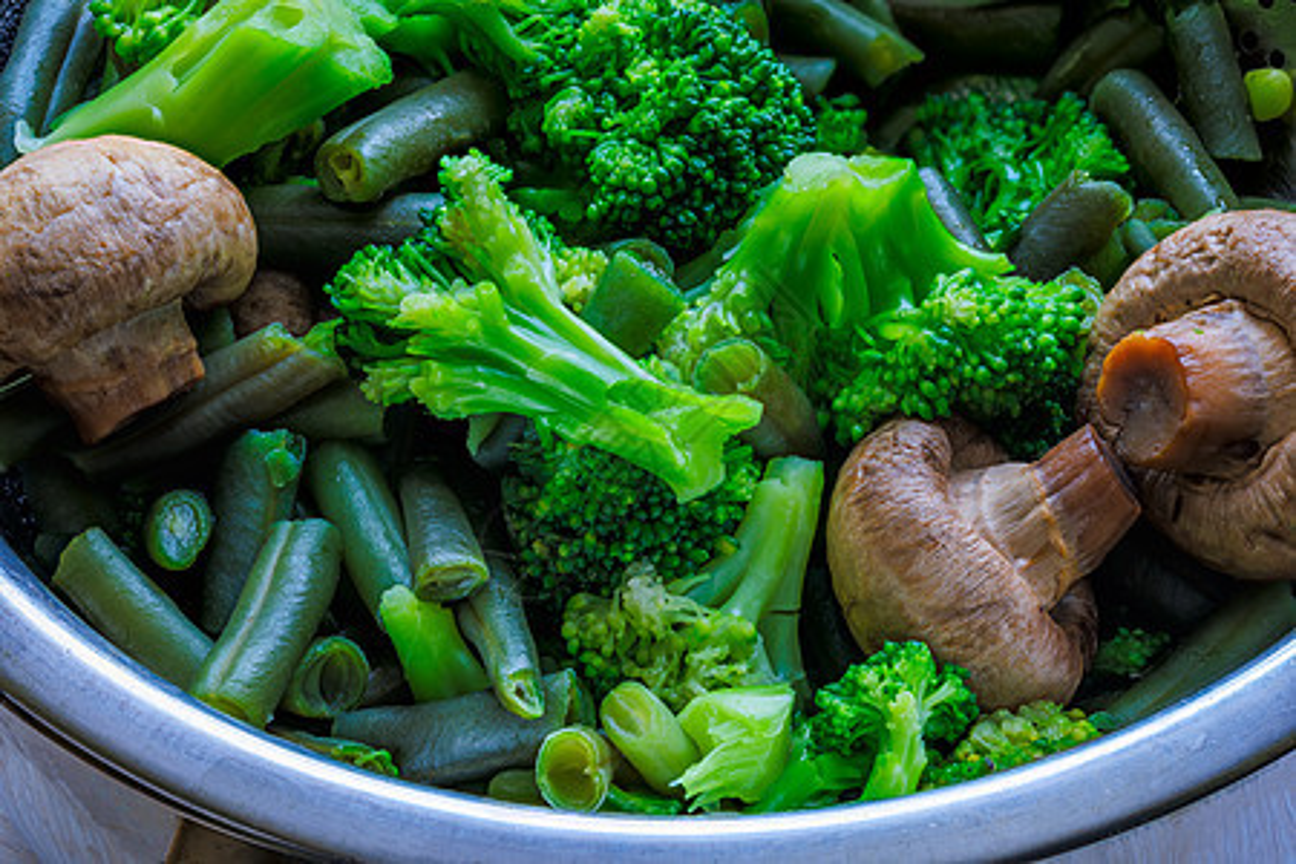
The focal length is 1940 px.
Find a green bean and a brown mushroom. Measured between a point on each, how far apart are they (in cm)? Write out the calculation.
Green bean: pixel (220, 401), depth: about 28.3 cm
Brown mushroom: pixel (977, 551), depth: about 27.2 cm
Offset across the image: about 11.1 cm
Depth offset = 28.3 - 27.2 = 1.1 cm
Straight-line distance = sqrt(offset across the image^2 + depth offset^2) = sqrt(11.1^2 + 1.1^2) = 11.2 cm
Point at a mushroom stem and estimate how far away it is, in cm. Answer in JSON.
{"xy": [1052, 511], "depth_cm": 27.6}
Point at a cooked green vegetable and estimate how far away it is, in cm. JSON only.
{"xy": [514, 338], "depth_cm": 27.5}
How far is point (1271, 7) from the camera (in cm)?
34.6
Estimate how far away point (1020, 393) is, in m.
0.29
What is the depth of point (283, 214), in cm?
29.8
